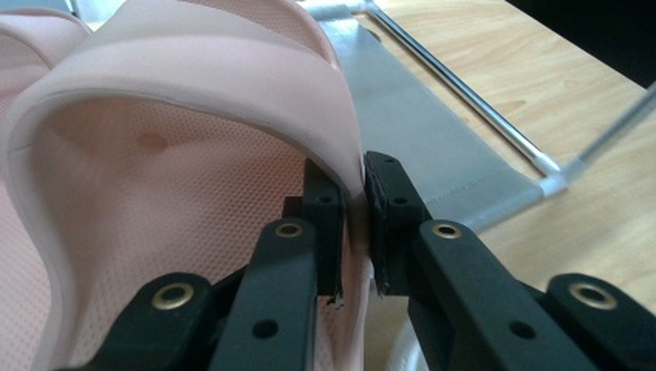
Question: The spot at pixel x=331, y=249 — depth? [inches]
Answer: Around 3.2 in.

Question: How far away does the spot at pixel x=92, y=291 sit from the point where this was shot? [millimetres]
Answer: That's 113 mm.

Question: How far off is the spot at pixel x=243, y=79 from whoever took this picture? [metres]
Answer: Depth: 0.085 m.

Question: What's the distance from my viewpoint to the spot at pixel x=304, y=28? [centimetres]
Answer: It's 15.7 cm away.

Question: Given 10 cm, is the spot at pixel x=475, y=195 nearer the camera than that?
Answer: No.

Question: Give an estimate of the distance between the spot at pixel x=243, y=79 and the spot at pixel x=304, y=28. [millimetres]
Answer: Best guess: 86 mm.

